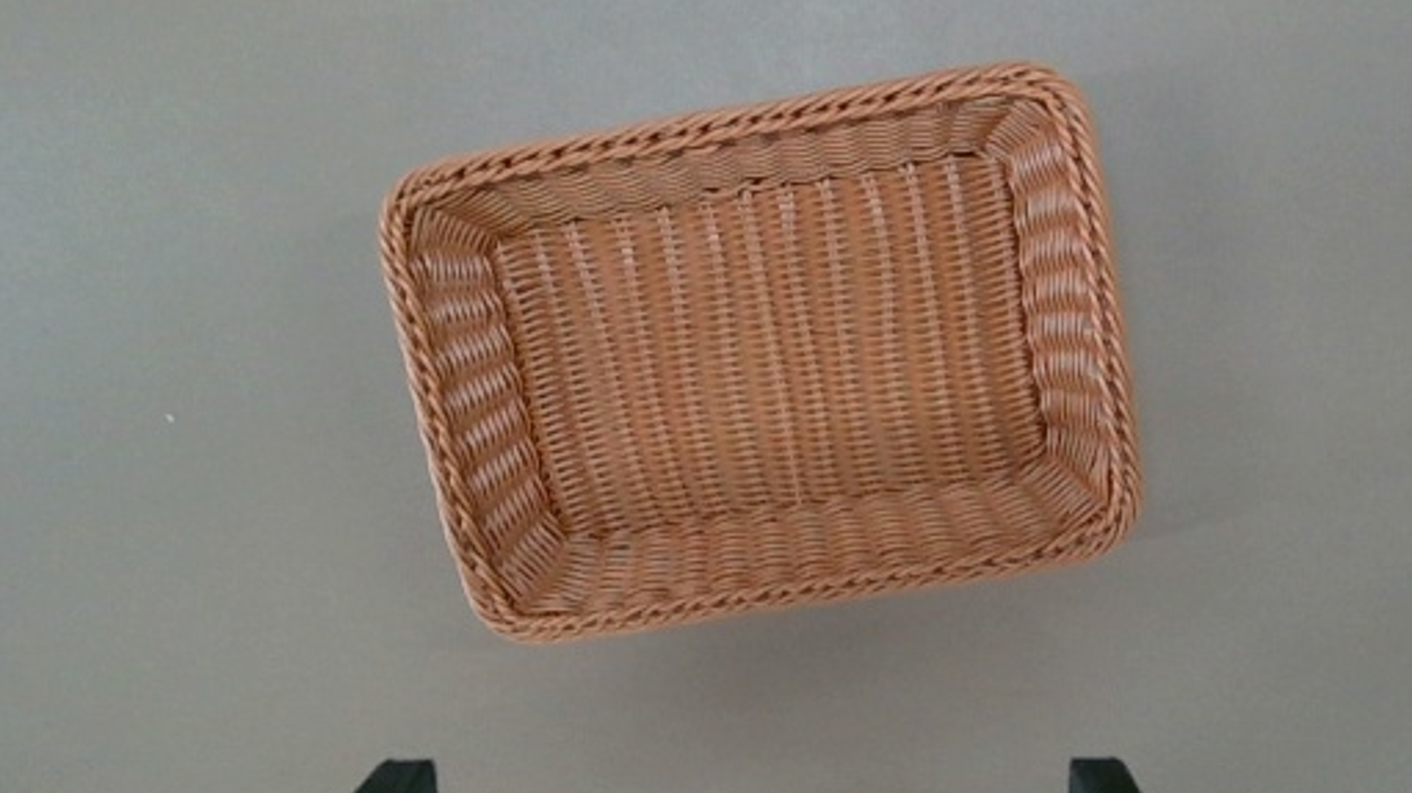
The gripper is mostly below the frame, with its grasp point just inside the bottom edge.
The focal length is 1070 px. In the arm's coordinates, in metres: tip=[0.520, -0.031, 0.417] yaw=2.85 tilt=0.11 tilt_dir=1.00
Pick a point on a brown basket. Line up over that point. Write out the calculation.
Brown basket: at (788, 352)
Spot straight below the gripper: (827, 346)
Error right in the image ~ -0.021 m
Error up in the image ~ -0.003 m
Image right, in the arm's axes = (cos(yaw), sin(yaw)) = (cos(2.85), sin(2.85)) = (-0.958, 0.287)
Image up, in the arm's axes = (-sin(yaw), cos(yaw)) = (-0.287, -0.958)
Move = error right * image right + error up * image up = -0.021 * (-0.958, 0.287) + (-0.003) * (-0.287, -0.958) = (0.021, -0.003) m
New position = tip + move = (0.520, -0.031) + (0.021, -0.003) = (0.541, -0.034) m
Length of the move = sqrt(0.021**2 + (-0.003)**2) = 0.021 m
Lined up before moving (within 0.02 m)? 0.021 >= 0.02, so no
